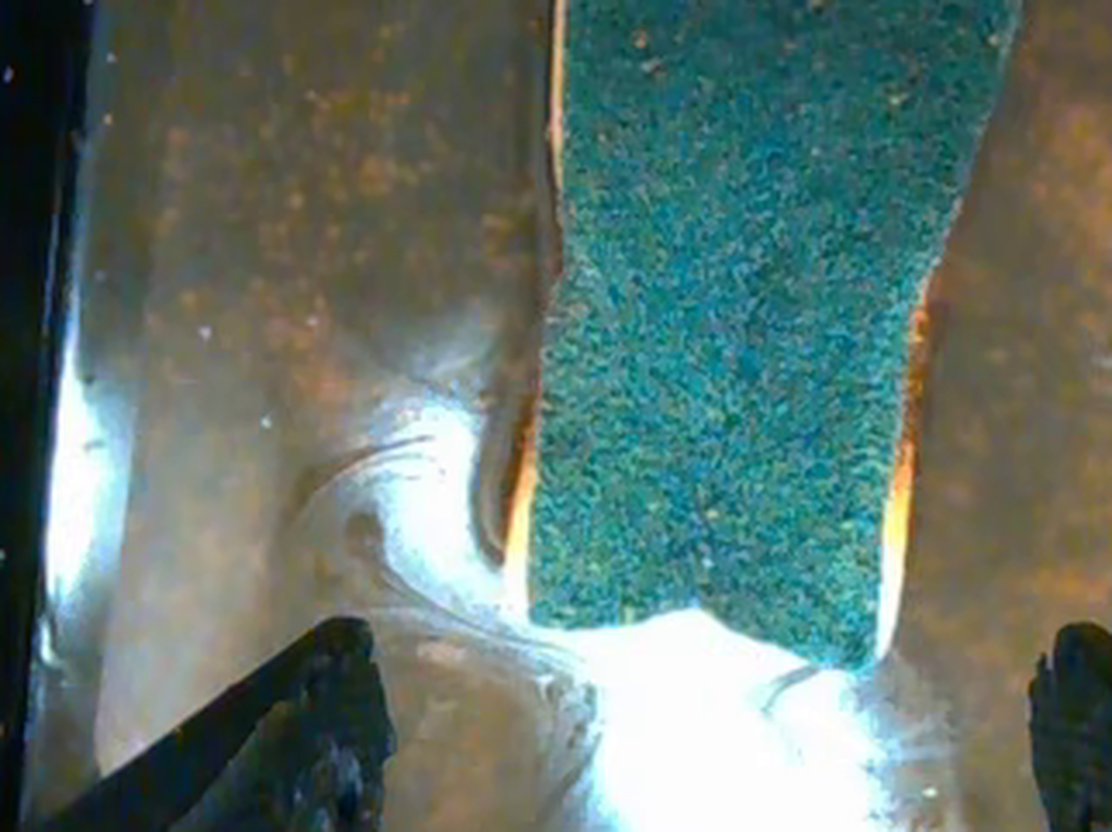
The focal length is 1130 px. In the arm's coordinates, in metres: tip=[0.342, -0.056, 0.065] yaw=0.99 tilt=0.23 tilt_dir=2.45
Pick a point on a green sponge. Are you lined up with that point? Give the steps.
Green sponge: at (737, 264)
Where the gripper would land: (694, 483)
Gap right in the image ≈ 0.005 m
Gap up in the image ≈ 0.027 m
Image right, in the arm's axes = (cos(yaw), sin(yaw)) = (cos(0.99), sin(0.99)) = (0.549, 0.836)
Image up, in the arm's axes = (-sin(yaw), cos(yaw)) = (-0.836, 0.549)
Move = gap right * image right + gap up * image up = 0.005 * (0.549, 0.836) + 0.027 * (-0.836, 0.549) = (-0.020, 0.019) m
Goal = tip + move = (0.342, -0.056) + (-0.020, 0.019) = (0.322, -0.037) m
Distance to move = sqrt((-0.020)^2 + 0.019^2) = 0.028 m
Lined up (within 0.02 m)? 0.028 >= 0.02, so no
